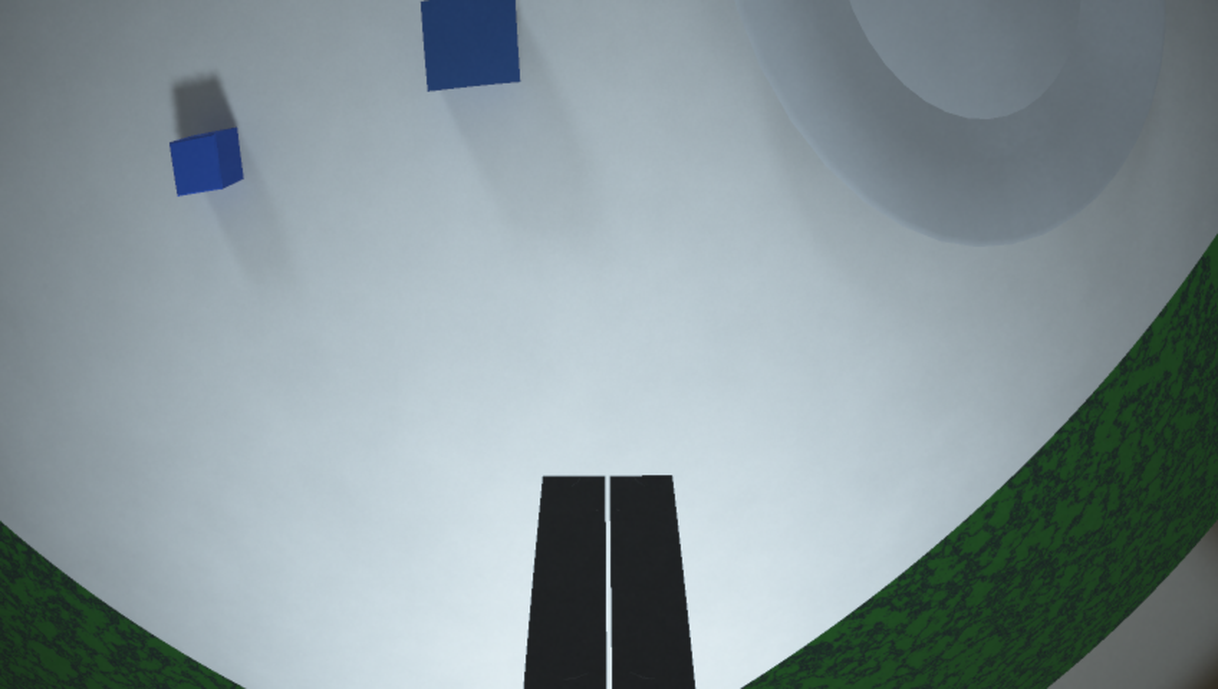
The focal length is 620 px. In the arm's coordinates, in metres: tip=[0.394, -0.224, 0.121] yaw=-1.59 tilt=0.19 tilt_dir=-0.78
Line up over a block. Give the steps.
Block: at (470, 43)
Going straight down, the gripper lands at: (556, 261)
Gap right in the picture ≈ -0.026 m
Gap up in the picture ≈ 0.079 m
Picture right, in the arm's axes = (cos(yaw), sin(yaw)) = (cos(-1.59), sin(-1.59)) = (-0.019, -1.000)
Picture up, in the arm's axes = (-sin(yaw), cos(yaw)) = (1.000, -0.019)
Move = gap right * picture right + gap up * picture up = -0.026 * (-0.019, -1.000) + 0.079 * (1.000, -0.019) = (0.079, 0.024) m
Goal = tip + move = (0.394, -0.224) + (0.079, 0.024) = (0.473, -0.200) m
Length of the move = sqrt(0.079^2 + 0.024^2) = 0.083 m
Lined up already (within 0.02 m)? 0.083 >= 0.02, so no
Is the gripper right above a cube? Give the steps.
Cube: at (207, 161)
Going straight down, the gripper lands at: (556, 261)
Gap right in the picture ≈ -0.118 m
Gap up in the picture ≈ 0.052 m
Picture right, in the arm's axes = (cos(yaw), sin(yaw)) = (cos(-1.59), sin(-1.59)) = (-0.019, -1.000)
Picture up, in the arm's axes = (-sin(yaw), cos(yaw)) = (1.000, -0.019)
Move = gap right * picture right + gap up * picture up = -0.118 * (-0.019, -1.000) + 0.052 * (1.000, -0.019) = (0.054, 0.117) m
Goal = tip + move = (0.394, -0.224) + (0.054, 0.117) = (0.448, -0.107) m
Length of the move = sqrt(0.054^2 + 0.117^2) = 0.129 m
Lined up (within 0.02 m)? 0.129 >= 0.02, so no
